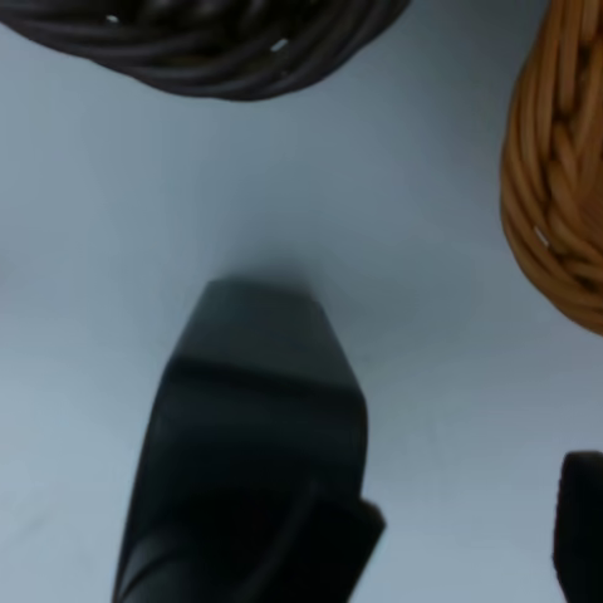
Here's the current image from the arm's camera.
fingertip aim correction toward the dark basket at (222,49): left: 0.5cm, up: 6.4cm
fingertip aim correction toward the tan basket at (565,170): right: 6.4cm, up: 4.1cm
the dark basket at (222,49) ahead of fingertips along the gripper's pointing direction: 5.2cm
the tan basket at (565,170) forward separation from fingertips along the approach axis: 5.4cm
